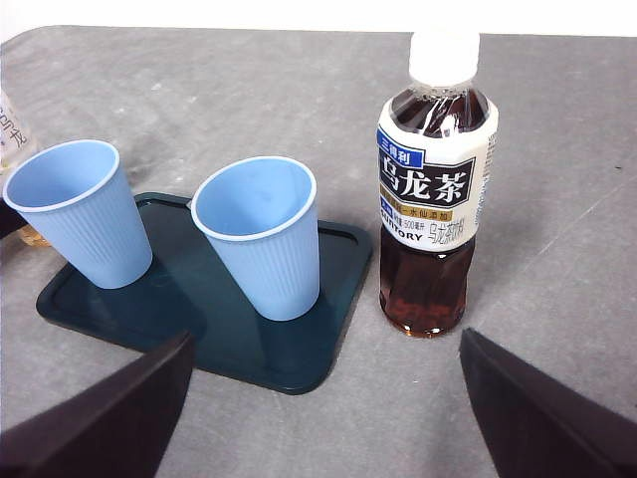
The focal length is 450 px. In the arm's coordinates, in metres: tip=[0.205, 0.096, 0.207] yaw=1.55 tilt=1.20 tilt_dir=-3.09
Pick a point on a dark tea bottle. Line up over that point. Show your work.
Dark tea bottle: pixel (436, 189)
Going straight down, the gripper lands: below the picture
Offset right in the picture ≈ 0.048 m
Offset up in the picture ≈ 0.110 m
Picture right, in the arm's axes = (cos(yaw), sin(yaw)) = (cos(1.55), sin(1.55)) = (0.021, 1.000)
Picture up, in the arm's axes = (-sin(yaw), cos(yaw)) = (-1.000, 0.021)
Move = offset right × picture right + offset up × picture up = 0.048 × (0.021, 1.000) + 0.110 × (-1.000, 0.021) = (-0.109, 0.050) m
Target = tip + move = (0.205, 0.096) + (-0.109, 0.050) = (0.096, 0.146) m
Length of the move = √((-0.109)² + 0.050²) = 0.120 m
Lined up already (within 0.02 m)? 0.120 ≥ 0.02, so no
